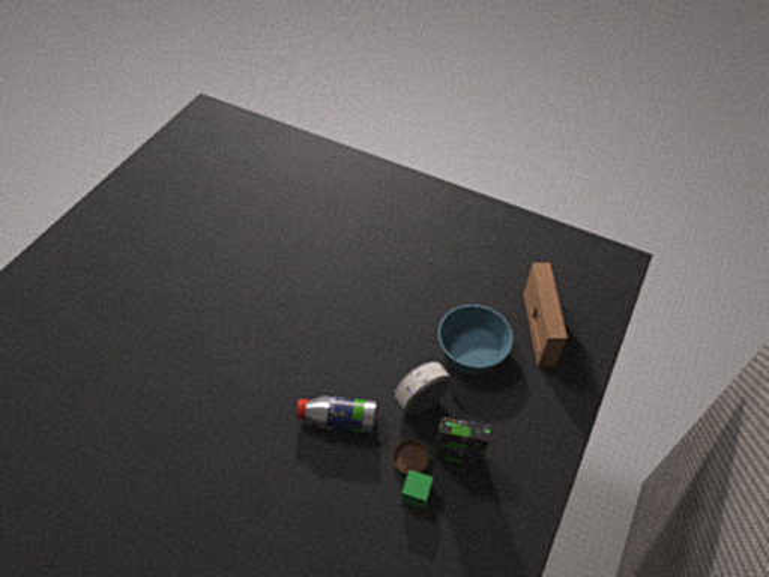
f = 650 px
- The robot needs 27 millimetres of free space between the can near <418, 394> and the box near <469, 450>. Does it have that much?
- Yep.
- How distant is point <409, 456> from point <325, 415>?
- Approximately 138 millimetres.
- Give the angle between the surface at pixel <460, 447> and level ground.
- Approximately 90°.
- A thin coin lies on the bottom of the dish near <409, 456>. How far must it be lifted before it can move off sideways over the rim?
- Approximately 9 millimetres.
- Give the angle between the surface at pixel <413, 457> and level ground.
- Approximately 0°.
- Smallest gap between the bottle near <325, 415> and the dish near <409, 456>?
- Approximately 40 millimetres.
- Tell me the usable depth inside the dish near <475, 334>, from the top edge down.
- Approximately 40 millimetres.
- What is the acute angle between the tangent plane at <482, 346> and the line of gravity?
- Approximately 90°.
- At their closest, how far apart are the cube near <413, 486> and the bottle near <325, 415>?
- Approximately 82 millimetres.
